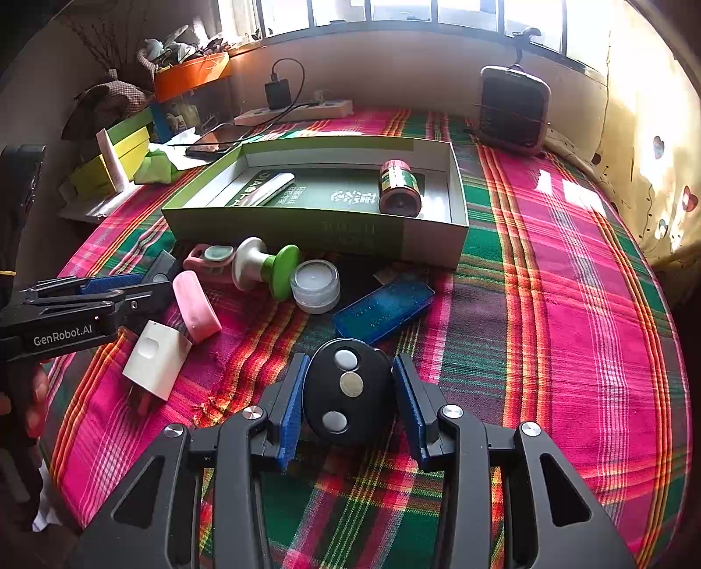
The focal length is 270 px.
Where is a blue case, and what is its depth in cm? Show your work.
Position in the image: (388, 307)
Opposite edges: (373, 291), (395, 329)
Span in the image = sqrt((395 - 373)^2 + (329 - 291)^2) = 44 px
Actual span ≈ 2.3 cm
Depth = focal length * actual span / span in the image = 270 * 2.3 / 44 = 14.1 cm
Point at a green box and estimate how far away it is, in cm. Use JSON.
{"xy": [198, 214], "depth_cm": 18.1}
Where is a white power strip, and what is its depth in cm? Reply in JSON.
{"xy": [329, 109], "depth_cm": 42.6}
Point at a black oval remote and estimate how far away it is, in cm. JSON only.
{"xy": [349, 392], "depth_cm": 10.2}
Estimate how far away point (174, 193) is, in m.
0.295
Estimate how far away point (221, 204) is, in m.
0.242
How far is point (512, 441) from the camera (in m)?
0.063
